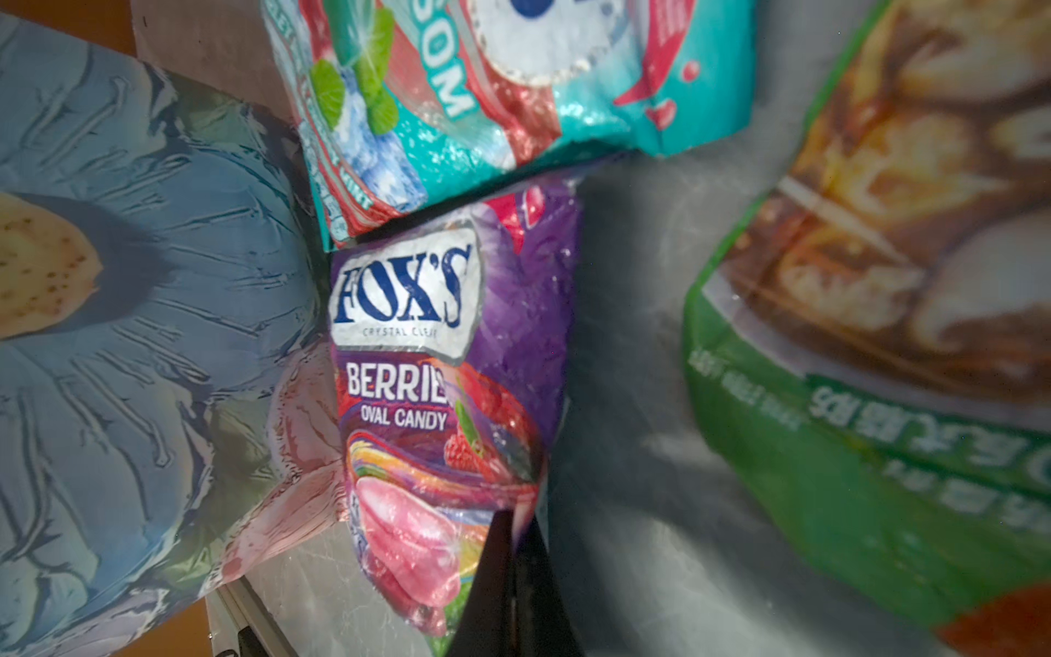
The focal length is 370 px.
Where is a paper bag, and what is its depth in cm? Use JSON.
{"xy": [142, 341], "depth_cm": 11.6}
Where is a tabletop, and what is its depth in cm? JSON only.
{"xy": [627, 341], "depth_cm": 9.8}
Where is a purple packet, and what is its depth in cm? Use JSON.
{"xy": [454, 369], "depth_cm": 10.0}
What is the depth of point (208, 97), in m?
0.142
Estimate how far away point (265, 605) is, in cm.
35.1
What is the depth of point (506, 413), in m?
0.088
